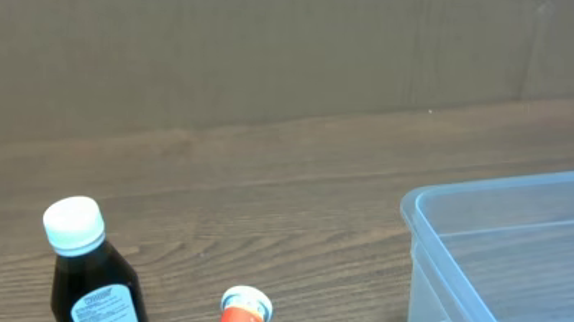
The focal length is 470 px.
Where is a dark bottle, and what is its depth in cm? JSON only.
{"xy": [97, 298], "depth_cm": 26.7}
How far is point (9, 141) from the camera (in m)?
0.621
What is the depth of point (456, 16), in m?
0.549
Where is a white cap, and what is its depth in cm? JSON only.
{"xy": [75, 224], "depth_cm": 25.1}
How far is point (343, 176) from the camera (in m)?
0.479
